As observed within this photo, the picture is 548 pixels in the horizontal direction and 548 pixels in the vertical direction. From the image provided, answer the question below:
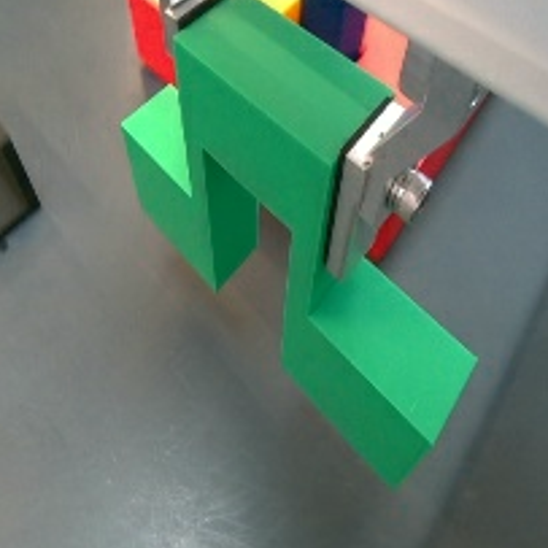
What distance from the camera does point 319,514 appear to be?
0.208 meters

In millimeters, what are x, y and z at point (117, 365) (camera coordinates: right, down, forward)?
(-88, 39, 232)

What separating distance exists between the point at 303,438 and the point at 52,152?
0.761 ft

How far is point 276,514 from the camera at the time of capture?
0.677ft

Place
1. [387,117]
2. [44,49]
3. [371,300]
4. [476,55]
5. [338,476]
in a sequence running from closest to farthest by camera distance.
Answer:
1. [476,55]
2. [387,117]
3. [371,300]
4. [338,476]
5. [44,49]

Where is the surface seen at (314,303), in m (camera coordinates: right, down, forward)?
(0.014, 0.008, 0.154)

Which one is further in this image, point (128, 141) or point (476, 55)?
point (128, 141)

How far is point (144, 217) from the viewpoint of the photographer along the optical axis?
0.276 meters

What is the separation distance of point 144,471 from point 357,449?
107 millimetres

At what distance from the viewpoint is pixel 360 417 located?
0.535ft

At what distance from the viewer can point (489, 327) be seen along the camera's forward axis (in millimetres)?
256

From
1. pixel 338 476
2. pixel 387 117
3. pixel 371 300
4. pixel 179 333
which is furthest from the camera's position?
pixel 179 333

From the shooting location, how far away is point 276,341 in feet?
0.801

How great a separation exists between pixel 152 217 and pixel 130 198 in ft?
0.223

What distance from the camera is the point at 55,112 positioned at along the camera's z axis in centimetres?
31.3

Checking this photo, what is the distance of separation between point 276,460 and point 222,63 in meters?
0.150

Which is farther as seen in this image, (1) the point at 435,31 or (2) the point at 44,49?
(2) the point at 44,49

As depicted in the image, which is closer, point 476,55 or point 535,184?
point 476,55

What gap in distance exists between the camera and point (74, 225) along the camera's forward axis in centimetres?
27.0

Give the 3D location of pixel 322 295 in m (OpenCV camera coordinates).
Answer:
(0.018, 0.006, 0.157)

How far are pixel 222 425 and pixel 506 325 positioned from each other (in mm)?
173

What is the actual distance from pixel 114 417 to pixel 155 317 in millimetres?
48

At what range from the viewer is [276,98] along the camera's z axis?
0.122 meters
